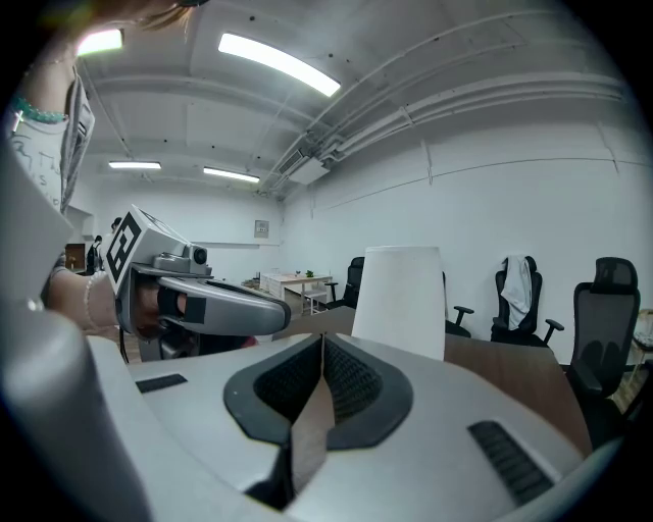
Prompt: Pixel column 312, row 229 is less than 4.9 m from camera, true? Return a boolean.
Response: True

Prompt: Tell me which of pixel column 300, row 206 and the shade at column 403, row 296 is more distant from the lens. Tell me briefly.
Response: It would be pixel column 300, row 206.

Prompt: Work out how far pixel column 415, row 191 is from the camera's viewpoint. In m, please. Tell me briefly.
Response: Pixel column 415, row 191 sits about 1.79 m away.

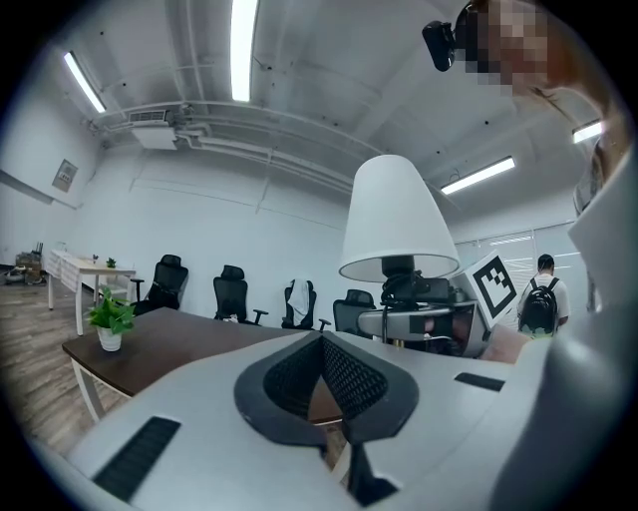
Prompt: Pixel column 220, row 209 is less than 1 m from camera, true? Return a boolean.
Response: False

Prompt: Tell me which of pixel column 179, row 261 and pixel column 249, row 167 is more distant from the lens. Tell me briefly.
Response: It would be pixel column 249, row 167.

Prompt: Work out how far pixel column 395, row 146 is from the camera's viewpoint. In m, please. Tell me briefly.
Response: Pixel column 395, row 146 sits about 2.26 m away.

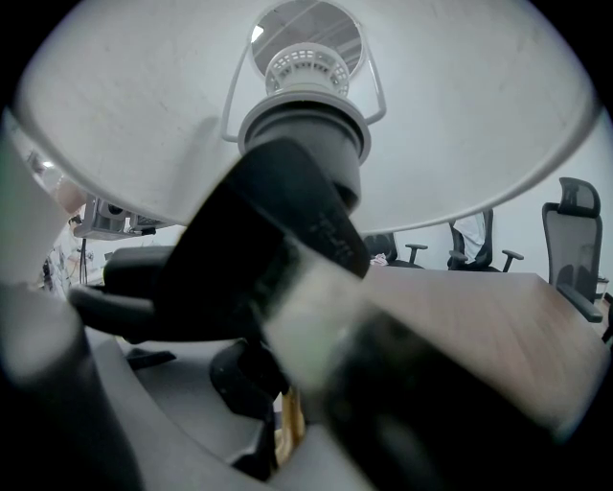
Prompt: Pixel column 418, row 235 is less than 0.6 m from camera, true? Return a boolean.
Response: False

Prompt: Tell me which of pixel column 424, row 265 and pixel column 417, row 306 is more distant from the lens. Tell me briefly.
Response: It would be pixel column 424, row 265.

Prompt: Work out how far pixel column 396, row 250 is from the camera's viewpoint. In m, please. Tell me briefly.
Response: Pixel column 396, row 250 sits about 1.43 m away.

